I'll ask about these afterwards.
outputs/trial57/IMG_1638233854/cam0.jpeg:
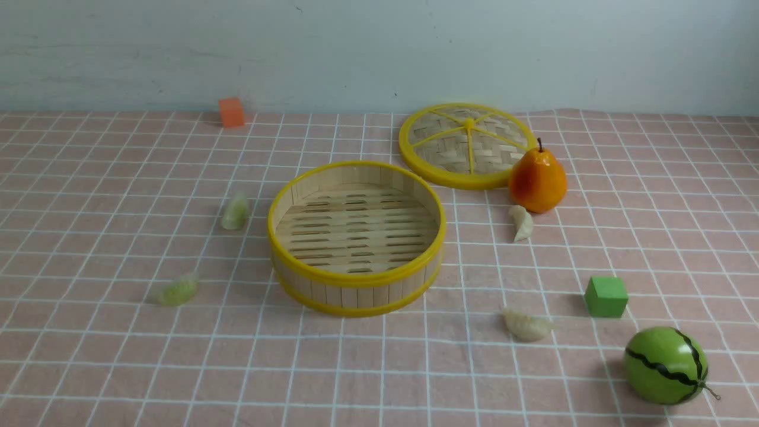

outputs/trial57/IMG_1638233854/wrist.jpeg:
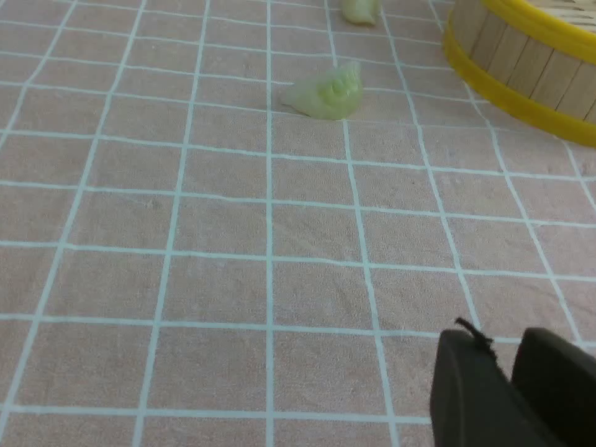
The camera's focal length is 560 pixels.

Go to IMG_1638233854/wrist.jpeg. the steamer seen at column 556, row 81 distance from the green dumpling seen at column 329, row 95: 14.6 cm
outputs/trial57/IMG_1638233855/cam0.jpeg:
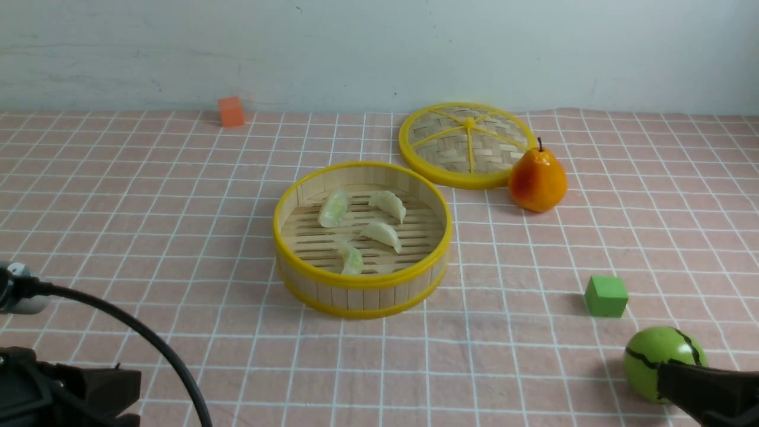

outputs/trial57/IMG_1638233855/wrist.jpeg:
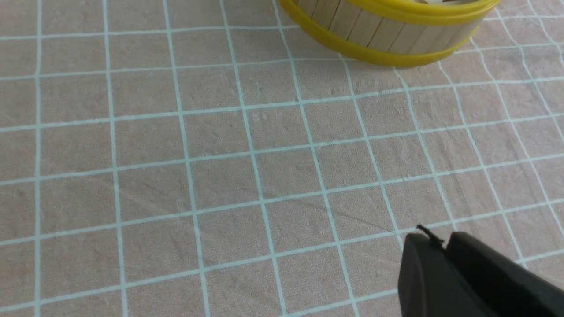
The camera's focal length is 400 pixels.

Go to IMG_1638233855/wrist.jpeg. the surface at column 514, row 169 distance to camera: 36.0 cm
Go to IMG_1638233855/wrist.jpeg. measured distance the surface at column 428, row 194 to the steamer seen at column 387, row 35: 13.7 cm
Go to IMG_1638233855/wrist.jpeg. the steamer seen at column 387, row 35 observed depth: 33.4 cm
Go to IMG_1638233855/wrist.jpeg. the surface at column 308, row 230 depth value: 29.2 cm
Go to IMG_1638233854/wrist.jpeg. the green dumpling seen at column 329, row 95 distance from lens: 36.1 cm
